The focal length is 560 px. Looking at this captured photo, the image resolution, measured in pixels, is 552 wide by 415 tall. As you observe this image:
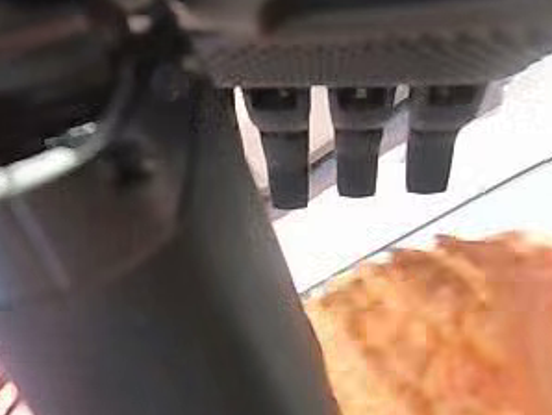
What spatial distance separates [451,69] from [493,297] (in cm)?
9.5

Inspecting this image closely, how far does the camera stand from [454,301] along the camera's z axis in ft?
0.473

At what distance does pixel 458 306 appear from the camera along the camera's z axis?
0.470 ft

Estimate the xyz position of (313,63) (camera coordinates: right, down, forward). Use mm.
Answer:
(5, -17, 67)

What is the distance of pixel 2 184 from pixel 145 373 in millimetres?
26

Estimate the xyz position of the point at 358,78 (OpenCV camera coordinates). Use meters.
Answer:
(0.010, -0.016, 0.071)

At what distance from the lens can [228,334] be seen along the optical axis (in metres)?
0.068

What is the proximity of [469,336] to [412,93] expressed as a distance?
64 millimetres

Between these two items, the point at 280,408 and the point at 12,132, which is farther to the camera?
the point at 280,408

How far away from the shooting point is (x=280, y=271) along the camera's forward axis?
8.0 centimetres

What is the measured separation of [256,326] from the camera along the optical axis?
0.072 metres

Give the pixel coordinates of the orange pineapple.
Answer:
[475, 371]

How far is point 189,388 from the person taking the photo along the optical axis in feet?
0.218

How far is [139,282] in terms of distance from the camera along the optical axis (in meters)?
0.058

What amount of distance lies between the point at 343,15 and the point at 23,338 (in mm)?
47

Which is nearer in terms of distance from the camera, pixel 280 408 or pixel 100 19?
pixel 100 19

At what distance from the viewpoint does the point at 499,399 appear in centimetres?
13.6
